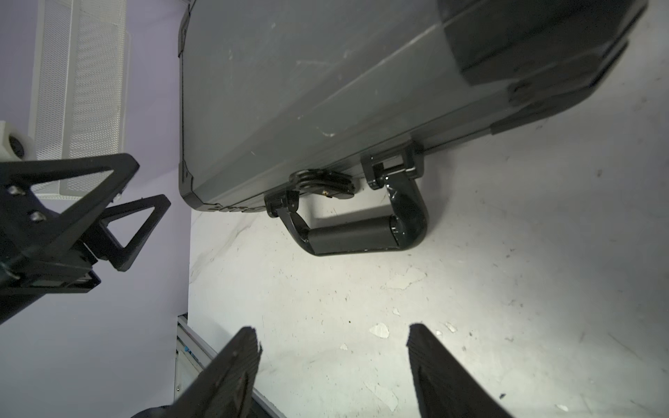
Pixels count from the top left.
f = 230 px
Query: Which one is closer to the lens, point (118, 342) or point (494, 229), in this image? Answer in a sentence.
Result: The closer one is point (494, 229).
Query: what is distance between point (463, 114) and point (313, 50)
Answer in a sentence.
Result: That's roughly 8.0 centimeters.
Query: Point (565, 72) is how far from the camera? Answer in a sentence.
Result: Point (565, 72) sits about 8.6 centimeters away.
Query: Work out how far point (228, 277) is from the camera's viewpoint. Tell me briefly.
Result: Estimated at 39.3 centimeters.
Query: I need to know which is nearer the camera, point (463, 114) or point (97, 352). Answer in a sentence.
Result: Point (463, 114) is nearer.
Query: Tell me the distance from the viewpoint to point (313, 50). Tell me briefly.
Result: Maybe 12.0 centimeters.
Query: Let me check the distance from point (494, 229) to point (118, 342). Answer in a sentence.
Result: It comes to 68.8 centimeters.
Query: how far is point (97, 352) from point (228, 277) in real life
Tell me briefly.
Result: Around 33.7 centimeters.
